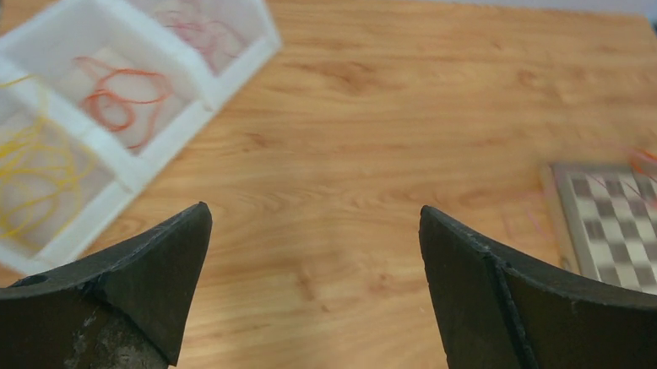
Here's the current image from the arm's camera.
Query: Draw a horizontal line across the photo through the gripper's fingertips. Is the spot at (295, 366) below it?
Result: Yes
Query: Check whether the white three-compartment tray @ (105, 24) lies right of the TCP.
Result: No
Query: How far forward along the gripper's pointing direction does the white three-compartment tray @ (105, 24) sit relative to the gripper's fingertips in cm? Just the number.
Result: 30.1
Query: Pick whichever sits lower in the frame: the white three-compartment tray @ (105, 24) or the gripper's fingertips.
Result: The gripper's fingertips
